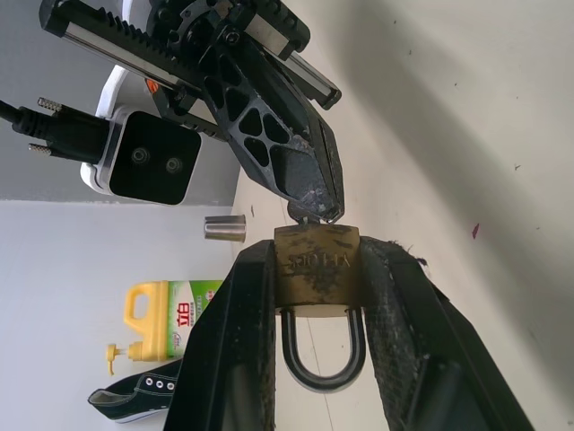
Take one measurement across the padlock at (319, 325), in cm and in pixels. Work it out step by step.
True span ~ 4.4 cm
Edge pixels: (315, 223), (323, 393)
Apparent span = sqrt((323 - 315)**2 + (393 - 223)**2) = 170 px
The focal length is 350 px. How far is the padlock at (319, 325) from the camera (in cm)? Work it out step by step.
Distance from the camera = focal length * true span / apparent span = 350 * 4.4 / 170 = 9.1 cm
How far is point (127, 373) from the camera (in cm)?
61.2
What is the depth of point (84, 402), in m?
0.578
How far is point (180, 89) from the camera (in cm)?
12.8
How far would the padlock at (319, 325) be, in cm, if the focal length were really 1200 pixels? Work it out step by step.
Distance from the camera = focal length * true span / apparent span = 1200 * 4.4 / 170 = 31.1 cm
